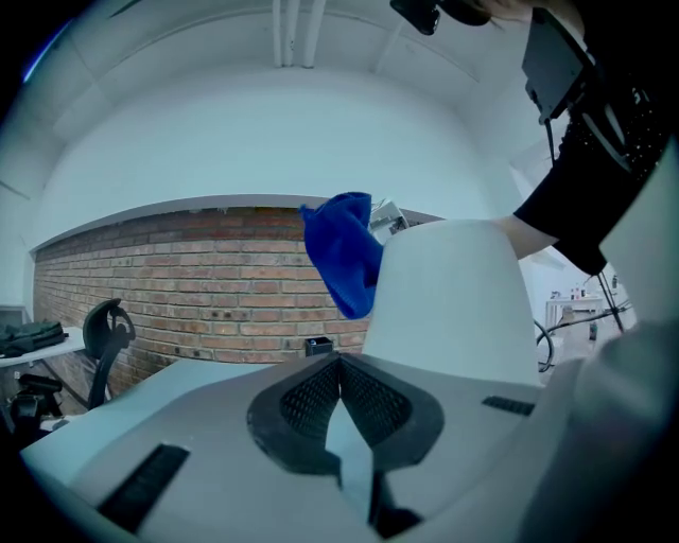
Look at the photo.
Estimate the camera's range to the spot @ 450,297. I need it in inches. Return JSON.
=> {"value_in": 4.0}
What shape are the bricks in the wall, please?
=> Rectangular
Could you estimate how far the spot at pixel 238,266 is from the camera (inches)? Return JSON.
=> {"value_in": 24.5}
Depth of the spot at pixel 393,387 from the viewer (inches)? Return JSON.
=> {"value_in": 2.5}
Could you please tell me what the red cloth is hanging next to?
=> The cloth is blue, not red; it's beside a white container.
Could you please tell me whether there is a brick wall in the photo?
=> Yes, there is a brick wall in the background.
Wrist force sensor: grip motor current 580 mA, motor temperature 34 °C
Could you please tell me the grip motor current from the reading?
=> 580 mA
distance camera the spot at pixel 468,167
I need it in inches. Return JSON.
=> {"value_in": 36.2}
